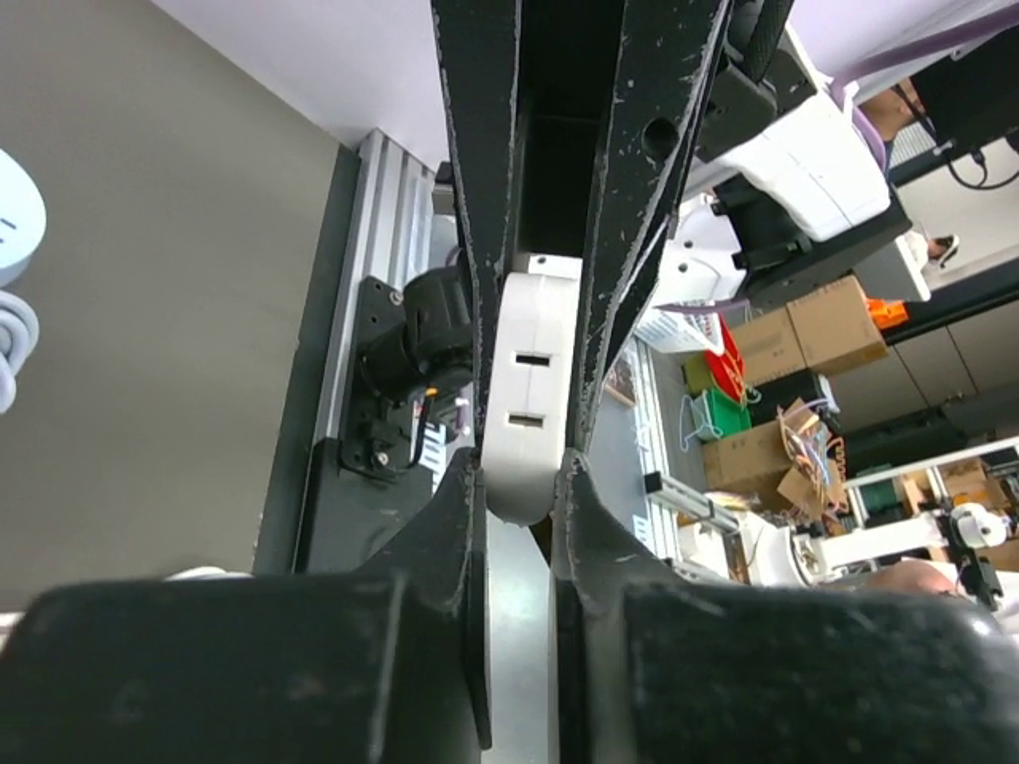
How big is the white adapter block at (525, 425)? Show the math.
True size ≈ 5.4 cm
Edge pixels: (514, 522), (543, 275)
Apparent size = √((543 − 514)² + (522 − 275)²) = 249 px
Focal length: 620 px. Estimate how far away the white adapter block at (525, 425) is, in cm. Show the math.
Depth = focal length × true size / apparent size = 620 × 5.4 / 249 = 13.4 cm
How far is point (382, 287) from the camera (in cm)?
61.0
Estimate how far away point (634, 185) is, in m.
0.14
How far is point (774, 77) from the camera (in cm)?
26.5
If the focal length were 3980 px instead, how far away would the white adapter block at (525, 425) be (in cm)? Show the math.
Depth = focal length × true size / apparent size = 3980 × 5.4 / 249 = 86.3 cm
